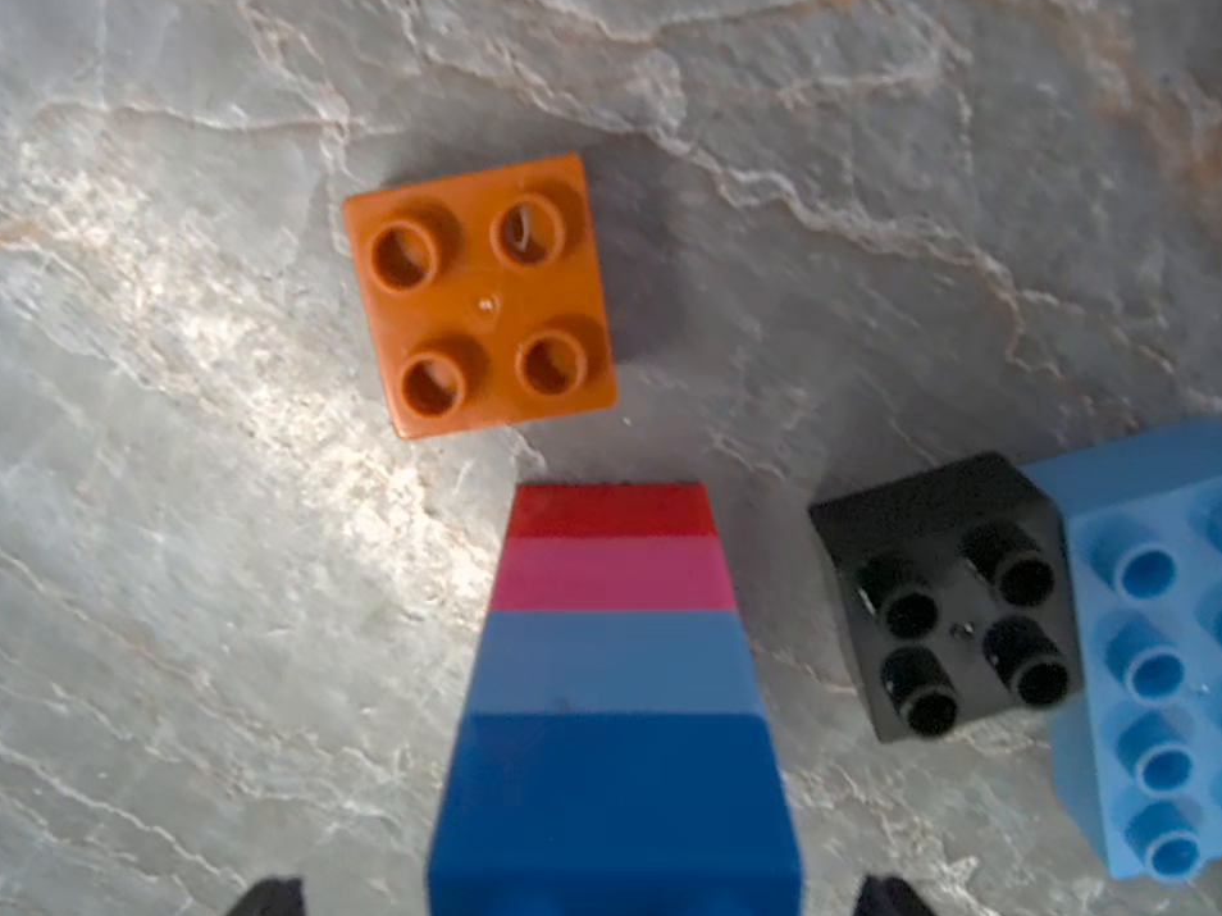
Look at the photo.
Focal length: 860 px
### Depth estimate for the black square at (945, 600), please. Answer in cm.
12.6 cm

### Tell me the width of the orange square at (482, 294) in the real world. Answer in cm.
3.1 cm

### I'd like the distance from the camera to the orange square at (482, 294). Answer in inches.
4.4 in

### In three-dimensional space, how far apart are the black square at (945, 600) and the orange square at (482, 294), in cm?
7.9 cm

